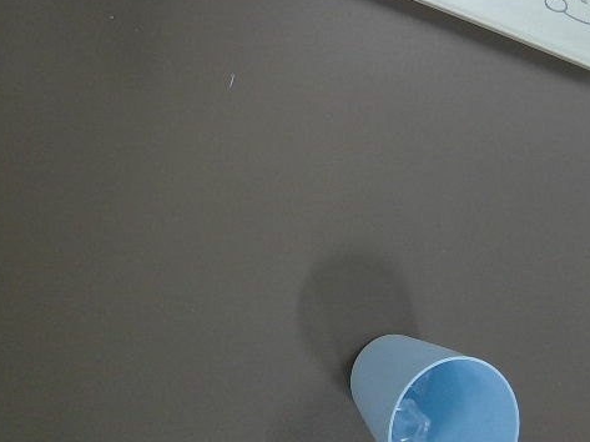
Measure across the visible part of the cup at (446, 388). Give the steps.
Physical span ≈ 9.5 cm
Edges: (351, 388), (510, 388)
Span in the image = 510 - 351 = 159 px
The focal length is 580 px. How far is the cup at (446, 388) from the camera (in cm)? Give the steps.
Depth = focal length * physical span / span in the image = 580 * 9.5 / 159 = 34.7 cm
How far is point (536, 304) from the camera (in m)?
0.411
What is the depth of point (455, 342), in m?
0.394
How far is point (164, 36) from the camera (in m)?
0.356
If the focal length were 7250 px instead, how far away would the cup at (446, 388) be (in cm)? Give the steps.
Depth = focal length * physical span / span in the image = 7250 * 9.5 / 159 = 433.2 cm
